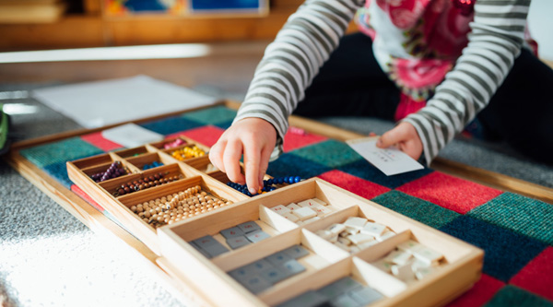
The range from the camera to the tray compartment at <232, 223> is 51.7 cm.
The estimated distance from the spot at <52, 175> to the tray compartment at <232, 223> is 24.4 cm.
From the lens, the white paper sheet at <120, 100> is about 103.0 cm away.
